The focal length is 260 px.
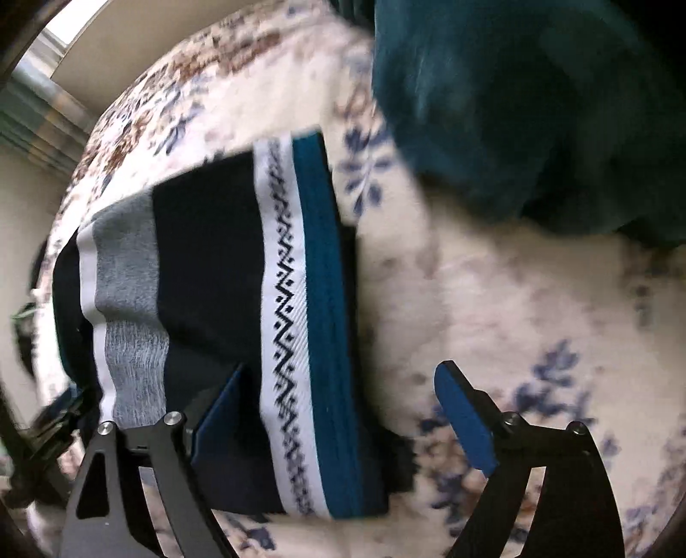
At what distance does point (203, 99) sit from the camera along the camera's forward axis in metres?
0.388

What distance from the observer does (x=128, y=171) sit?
398 mm

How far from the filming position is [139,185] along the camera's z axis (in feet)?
1.198

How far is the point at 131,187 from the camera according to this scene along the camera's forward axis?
37.5 centimetres

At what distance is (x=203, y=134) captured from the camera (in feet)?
1.144

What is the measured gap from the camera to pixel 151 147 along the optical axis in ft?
1.290

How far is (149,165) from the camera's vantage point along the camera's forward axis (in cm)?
37.4

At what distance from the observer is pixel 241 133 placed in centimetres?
32.2
